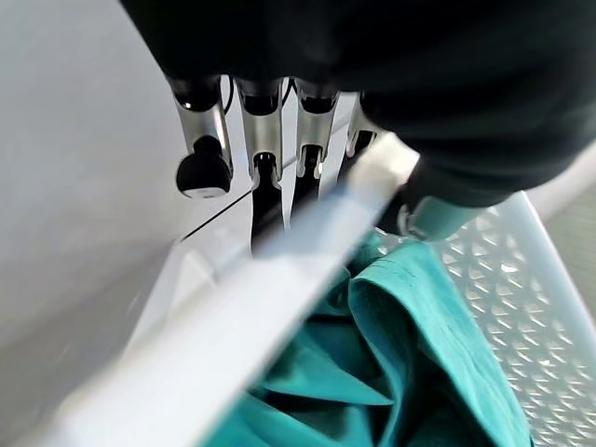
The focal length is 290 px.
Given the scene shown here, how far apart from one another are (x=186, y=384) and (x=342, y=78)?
100 mm

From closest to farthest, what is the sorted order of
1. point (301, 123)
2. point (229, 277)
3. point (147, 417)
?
1. point (147, 417)
2. point (229, 277)
3. point (301, 123)

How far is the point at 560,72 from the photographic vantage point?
2.01 inches

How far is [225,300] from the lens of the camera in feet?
0.345

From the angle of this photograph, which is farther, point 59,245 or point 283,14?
point 59,245

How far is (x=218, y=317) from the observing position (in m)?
0.102

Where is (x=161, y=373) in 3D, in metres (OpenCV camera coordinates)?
(-0.045, 0.042, 0.092)

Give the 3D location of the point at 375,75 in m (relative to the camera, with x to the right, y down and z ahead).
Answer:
(0.016, -0.037, 0.066)

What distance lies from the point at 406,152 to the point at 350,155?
2.2cm

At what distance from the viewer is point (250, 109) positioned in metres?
0.136

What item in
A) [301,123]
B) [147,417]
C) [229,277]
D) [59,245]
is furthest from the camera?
[59,245]

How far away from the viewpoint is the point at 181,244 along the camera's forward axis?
70.3cm

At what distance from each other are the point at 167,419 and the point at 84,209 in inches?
26.82

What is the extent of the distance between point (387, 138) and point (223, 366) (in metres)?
0.104

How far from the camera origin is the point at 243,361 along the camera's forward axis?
0.100 m

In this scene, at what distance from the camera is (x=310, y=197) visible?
180 mm

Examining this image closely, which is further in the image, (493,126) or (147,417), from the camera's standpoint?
(147,417)

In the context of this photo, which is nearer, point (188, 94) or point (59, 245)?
point (188, 94)

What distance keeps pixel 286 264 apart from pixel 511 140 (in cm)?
8.1

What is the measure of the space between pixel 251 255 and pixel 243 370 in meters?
0.043

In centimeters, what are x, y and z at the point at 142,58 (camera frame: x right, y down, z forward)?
(-32.3, -36.5, 58.4)

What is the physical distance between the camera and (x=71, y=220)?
0.607 metres

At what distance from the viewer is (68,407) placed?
0.285ft
